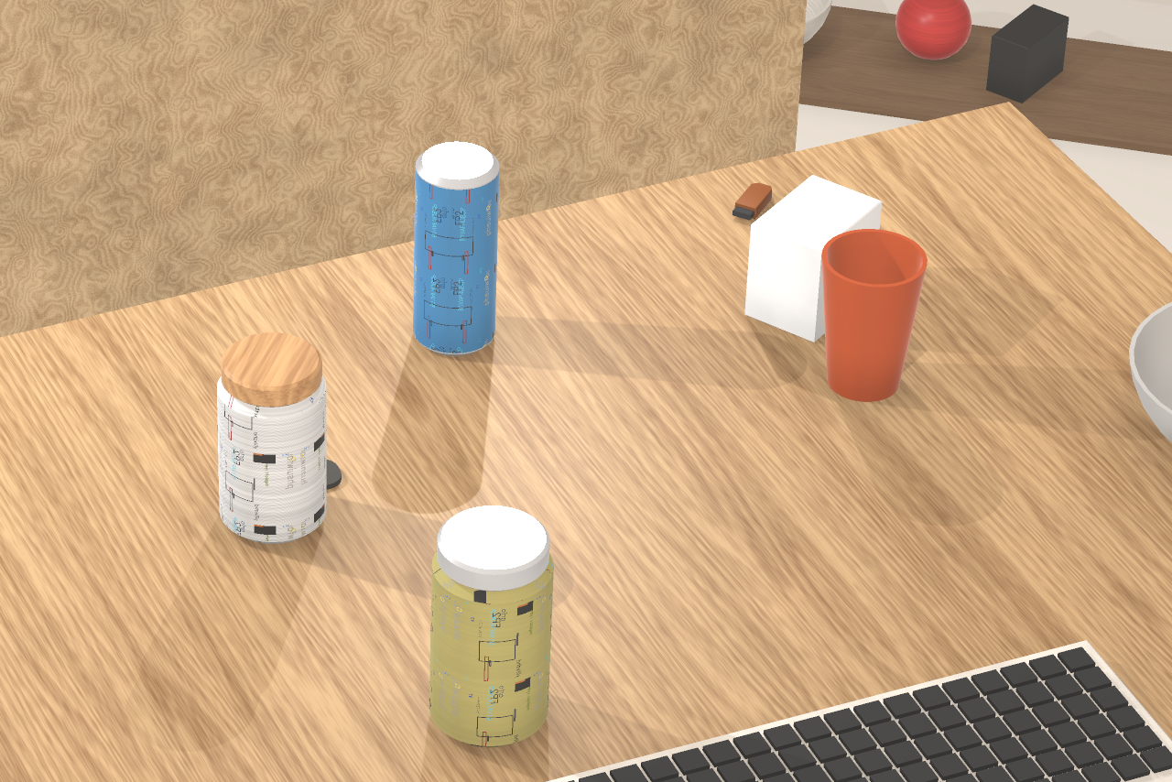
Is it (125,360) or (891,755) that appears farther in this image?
(125,360)

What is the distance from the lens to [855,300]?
2540 mm

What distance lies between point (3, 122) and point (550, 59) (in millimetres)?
438

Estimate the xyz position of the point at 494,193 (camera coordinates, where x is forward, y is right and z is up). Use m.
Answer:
(2.559, -0.057, 0.124)

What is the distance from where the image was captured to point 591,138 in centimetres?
315.8

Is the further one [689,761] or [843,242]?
[843,242]

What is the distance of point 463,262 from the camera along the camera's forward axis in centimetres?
257.1

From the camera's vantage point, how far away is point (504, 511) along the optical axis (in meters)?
2.271

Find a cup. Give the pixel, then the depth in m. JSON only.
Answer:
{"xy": [869, 309], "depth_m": 2.542}

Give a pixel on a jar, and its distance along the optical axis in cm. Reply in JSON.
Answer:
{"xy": [272, 438], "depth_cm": 239.6}

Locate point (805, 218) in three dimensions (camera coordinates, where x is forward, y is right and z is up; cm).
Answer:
(263.3, 14.2, 11.2)

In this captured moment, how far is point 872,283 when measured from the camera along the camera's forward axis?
2.599 metres

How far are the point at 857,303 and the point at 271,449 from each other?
1.284 feet

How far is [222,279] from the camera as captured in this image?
10.076 feet

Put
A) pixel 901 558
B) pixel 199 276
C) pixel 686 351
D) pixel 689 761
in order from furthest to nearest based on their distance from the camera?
pixel 199 276 > pixel 686 351 > pixel 901 558 > pixel 689 761

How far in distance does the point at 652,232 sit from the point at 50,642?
22.77 inches

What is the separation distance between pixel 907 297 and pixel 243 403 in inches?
17.13

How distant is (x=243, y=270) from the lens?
3075 millimetres

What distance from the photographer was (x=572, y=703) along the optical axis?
2337mm
